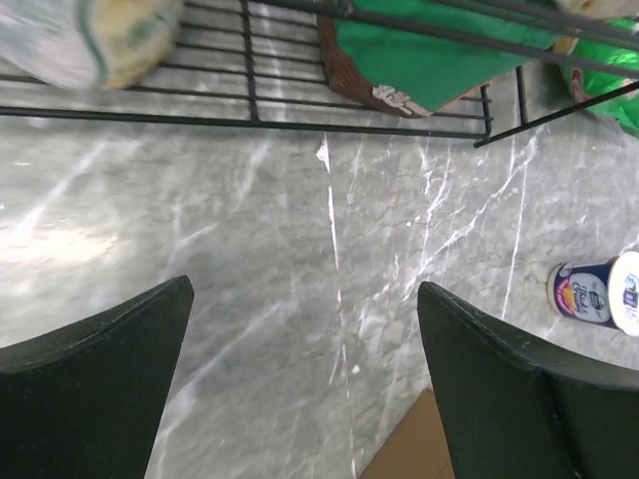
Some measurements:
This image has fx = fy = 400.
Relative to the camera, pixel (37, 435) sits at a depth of 6.9 centimeters.
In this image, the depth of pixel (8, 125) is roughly 21.6 centimeters.
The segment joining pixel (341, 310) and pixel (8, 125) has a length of 23.1 centimeters.
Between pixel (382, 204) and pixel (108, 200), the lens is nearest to pixel (108, 200).
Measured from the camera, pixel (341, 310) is 29.6 centimeters away.
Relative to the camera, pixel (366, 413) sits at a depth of 30.0 centimeters.
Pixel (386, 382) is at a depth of 30.9 centimeters.
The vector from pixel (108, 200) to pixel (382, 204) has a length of 19.2 centimeters.
